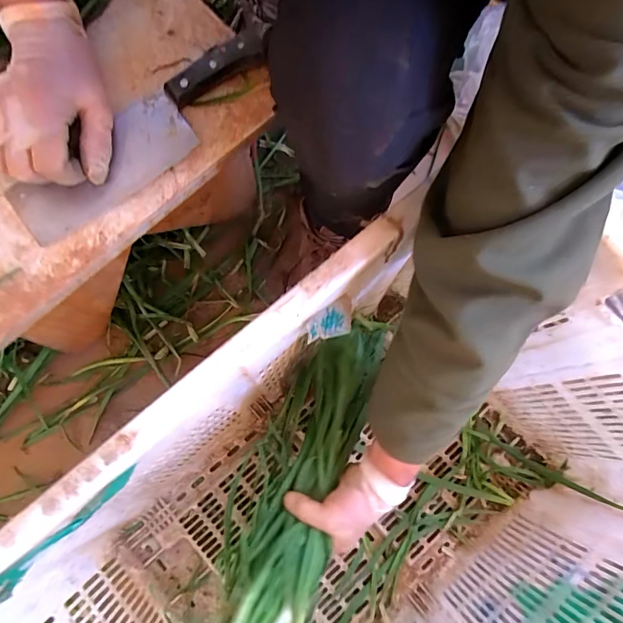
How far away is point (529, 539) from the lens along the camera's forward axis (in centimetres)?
60.4

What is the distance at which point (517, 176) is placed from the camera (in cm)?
25.4

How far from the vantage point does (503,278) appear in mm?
295

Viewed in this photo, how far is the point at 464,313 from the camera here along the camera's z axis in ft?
1.019

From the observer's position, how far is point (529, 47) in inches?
8.93

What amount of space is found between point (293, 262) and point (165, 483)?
41.0cm

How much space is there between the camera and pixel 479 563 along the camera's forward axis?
62.9 centimetres

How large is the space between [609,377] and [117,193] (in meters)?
0.550

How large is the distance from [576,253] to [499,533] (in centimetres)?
52.6

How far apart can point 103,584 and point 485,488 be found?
22.71 inches

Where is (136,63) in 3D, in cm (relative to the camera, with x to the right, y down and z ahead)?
(-16.9, -23.7, 40.9)

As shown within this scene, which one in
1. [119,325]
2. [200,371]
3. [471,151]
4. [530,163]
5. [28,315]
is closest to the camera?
[530,163]

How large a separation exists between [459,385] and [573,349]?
0.231 m

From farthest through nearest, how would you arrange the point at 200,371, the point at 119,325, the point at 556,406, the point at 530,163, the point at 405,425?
the point at 119,325 → the point at 556,406 → the point at 405,425 → the point at 200,371 → the point at 530,163

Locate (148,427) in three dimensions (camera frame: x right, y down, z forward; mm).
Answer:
(-123, 88, 303)

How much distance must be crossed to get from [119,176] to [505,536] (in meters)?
0.716

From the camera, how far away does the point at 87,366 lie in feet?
2.168

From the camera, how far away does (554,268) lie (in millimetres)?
305

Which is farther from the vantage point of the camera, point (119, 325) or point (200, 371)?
point (119, 325)

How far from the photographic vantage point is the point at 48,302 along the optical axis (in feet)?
1.181

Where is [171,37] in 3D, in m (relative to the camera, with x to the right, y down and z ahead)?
(-0.139, -0.268, 0.423)

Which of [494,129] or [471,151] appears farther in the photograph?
[471,151]
